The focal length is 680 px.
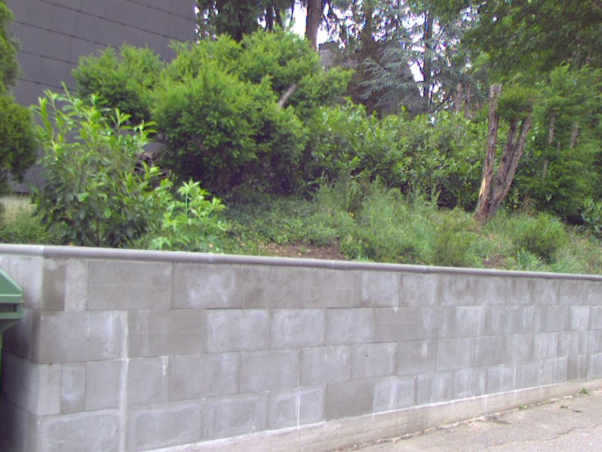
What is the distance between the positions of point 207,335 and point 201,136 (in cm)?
274

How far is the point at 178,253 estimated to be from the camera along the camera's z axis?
3.75 metres

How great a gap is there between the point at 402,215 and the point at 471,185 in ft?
12.2

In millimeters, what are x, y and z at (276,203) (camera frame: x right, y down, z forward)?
(-285, -242, 7727)

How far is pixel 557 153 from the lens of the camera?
40.2ft

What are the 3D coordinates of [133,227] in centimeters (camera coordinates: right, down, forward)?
(-135, 1, 540)

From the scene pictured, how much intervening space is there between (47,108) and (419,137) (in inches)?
299

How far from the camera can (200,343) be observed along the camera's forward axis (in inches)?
152

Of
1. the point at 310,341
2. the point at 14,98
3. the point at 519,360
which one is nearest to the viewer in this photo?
the point at 310,341

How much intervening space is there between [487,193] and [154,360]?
8.10 meters

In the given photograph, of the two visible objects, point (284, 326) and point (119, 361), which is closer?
point (119, 361)

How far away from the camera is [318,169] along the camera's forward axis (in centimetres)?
968

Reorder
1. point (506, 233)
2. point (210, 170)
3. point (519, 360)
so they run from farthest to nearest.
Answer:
point (506, 233) → point (210, 170) → point (519, 360)

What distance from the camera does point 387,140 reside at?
415 inches

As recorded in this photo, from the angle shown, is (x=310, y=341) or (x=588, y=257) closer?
(x=310, y=341)

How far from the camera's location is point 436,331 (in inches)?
211

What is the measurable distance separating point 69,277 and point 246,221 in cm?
351

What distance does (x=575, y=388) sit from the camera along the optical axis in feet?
22.7

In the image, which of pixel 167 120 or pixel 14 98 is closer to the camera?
pixel 14 98

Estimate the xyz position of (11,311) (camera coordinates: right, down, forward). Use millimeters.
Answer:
(-1329, 375, 3052)

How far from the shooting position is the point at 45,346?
3252 millimetres

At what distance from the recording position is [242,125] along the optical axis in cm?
630

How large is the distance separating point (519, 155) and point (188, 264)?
797cm
